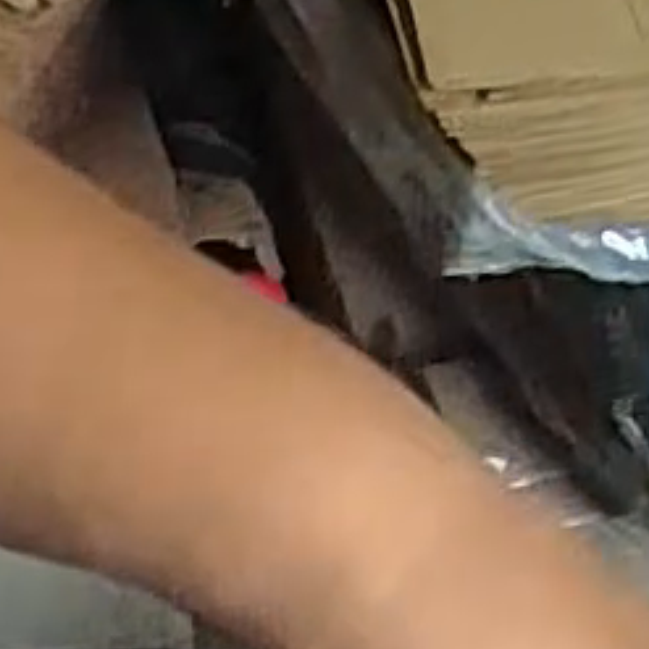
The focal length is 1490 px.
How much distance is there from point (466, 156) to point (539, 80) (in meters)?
0.028

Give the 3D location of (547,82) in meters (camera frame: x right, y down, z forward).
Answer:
(0.060, -0.065, 0.396)

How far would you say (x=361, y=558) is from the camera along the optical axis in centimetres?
23.3

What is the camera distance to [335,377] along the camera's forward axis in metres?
0.251

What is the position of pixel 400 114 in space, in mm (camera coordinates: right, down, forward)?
(22, -60, 424)

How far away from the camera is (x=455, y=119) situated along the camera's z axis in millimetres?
396

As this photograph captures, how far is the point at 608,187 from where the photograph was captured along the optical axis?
0.412 metres

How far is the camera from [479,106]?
0.396 meters

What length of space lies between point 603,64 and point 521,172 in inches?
1.44

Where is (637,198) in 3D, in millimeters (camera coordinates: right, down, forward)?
(88, -35, 415)

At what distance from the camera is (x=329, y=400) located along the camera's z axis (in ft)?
0.812

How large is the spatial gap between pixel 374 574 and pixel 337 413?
0.028 meters

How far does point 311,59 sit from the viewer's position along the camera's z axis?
1.428ft

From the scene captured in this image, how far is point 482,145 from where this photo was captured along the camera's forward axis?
40.0cm

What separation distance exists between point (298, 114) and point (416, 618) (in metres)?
0.531

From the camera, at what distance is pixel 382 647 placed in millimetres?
231
